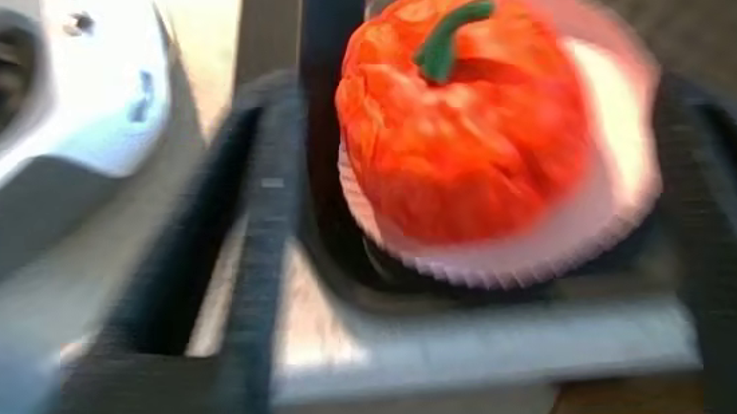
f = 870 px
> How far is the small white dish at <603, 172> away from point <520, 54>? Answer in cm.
4.5
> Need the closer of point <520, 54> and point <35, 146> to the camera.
point <520, 54>
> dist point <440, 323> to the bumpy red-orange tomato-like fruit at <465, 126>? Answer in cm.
7.9
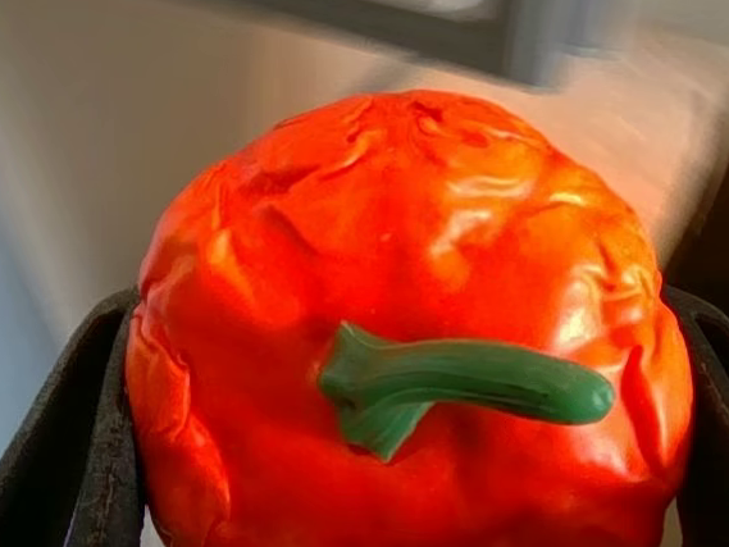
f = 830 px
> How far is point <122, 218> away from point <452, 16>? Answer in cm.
78.3
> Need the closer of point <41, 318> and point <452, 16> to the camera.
point <452, 16>
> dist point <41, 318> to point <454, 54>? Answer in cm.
71.9
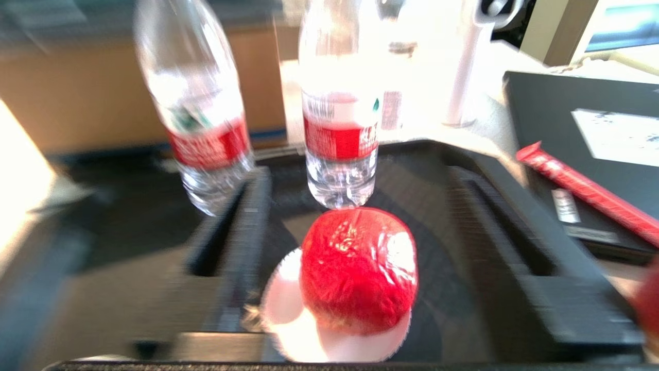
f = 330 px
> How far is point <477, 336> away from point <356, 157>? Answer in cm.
16.9
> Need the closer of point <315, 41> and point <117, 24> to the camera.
point <315, 41>
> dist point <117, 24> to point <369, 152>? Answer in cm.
26.2
